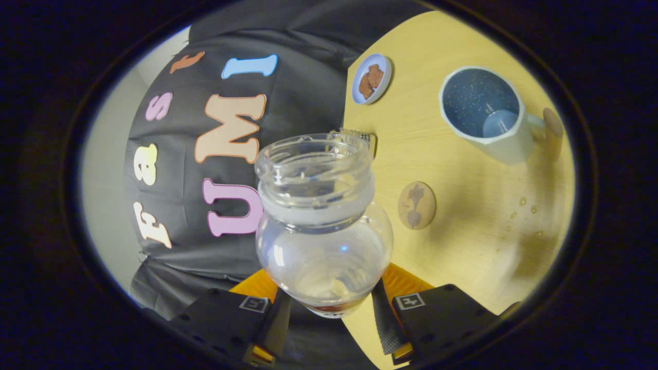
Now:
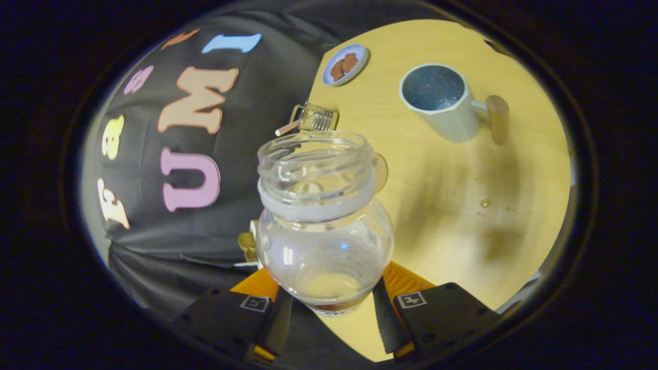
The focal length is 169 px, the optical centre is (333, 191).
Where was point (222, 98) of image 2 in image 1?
[256, 127]
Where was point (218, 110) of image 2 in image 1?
[254, 140]
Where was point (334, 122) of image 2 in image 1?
[373, 147]
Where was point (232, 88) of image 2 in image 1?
[263, 115]
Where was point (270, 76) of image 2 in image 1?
[300, 100]
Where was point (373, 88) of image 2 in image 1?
[407, 104]
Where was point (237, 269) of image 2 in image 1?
hidden
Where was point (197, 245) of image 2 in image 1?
[241, 268]
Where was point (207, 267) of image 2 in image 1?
hidden
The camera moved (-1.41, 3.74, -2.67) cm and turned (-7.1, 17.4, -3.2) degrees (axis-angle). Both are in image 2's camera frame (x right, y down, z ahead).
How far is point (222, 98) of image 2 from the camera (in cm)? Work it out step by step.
Same point in image 1: (256, 127)
Lens distortion: too large to triangulate
Estimated depth ≈ 45.2 cm
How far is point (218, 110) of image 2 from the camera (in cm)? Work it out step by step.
Same point in image 1: (254, 140)
Lens distortion: too large to triangulate
Estimated depth ≈ 46.6 cm
